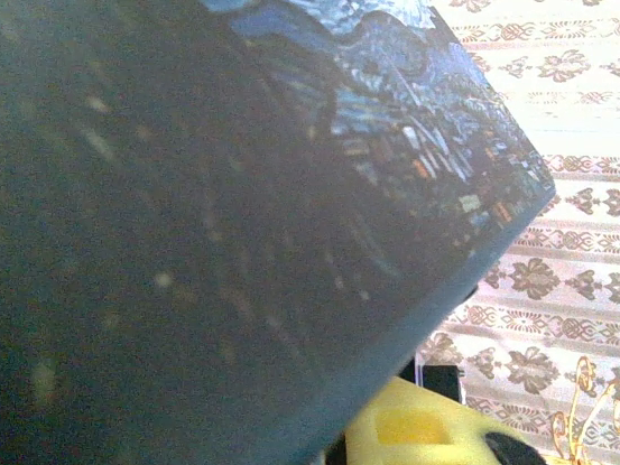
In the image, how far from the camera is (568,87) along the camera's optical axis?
67.7 cm

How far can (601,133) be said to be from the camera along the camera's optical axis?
2.451 feet

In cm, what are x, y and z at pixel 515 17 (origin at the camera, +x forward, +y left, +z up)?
(57.4, -27.1, 28.5)

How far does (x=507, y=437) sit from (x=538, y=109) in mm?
798

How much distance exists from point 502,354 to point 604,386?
13.2 cm

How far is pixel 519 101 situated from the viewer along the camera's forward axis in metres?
0.727

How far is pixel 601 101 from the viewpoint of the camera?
0.690 m

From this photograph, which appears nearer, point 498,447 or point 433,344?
point 498,447

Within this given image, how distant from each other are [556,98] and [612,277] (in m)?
0.293

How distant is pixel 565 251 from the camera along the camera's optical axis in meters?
0.694

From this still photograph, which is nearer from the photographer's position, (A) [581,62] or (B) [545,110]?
(A) [581,62]

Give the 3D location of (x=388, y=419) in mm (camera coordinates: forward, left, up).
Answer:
(72, -13, -31)

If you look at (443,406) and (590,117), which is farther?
(590,117)

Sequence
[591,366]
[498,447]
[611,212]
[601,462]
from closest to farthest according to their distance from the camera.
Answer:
[498,447]
[601,462]
[591,366]
[611,212]

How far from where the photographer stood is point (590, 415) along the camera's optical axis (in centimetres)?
60.0

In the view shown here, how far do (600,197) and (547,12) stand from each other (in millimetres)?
317

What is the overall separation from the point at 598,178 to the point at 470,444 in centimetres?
81.0

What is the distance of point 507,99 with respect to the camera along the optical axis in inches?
28.62

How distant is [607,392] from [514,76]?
47.7 centimetres

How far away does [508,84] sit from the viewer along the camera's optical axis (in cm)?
69.5

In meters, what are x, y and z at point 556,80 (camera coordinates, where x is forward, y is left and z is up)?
(0.667, -0.377, 0.233)

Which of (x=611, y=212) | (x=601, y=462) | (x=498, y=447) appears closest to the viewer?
(x=498, y=447)

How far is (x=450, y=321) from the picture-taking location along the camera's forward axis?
70.3 cm
